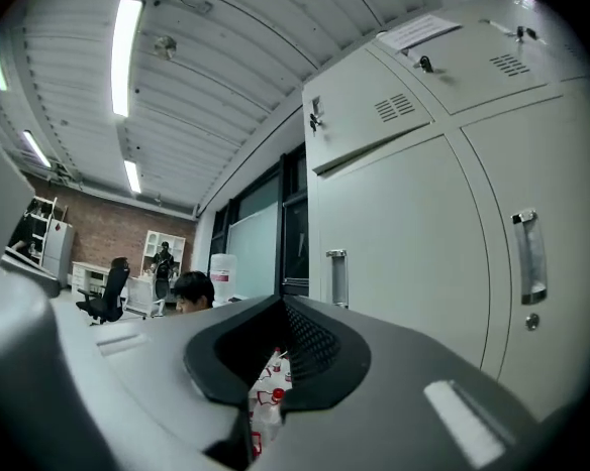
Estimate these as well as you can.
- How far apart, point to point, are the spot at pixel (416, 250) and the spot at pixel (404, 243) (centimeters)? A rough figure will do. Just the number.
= 2
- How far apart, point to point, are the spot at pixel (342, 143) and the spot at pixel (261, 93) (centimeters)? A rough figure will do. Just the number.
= 169
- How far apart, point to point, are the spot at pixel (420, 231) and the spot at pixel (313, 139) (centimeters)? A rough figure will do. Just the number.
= 32
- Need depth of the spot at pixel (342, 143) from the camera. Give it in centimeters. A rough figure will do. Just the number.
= 28
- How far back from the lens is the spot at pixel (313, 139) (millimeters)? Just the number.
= 349
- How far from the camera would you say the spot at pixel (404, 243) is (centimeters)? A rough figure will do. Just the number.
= 19
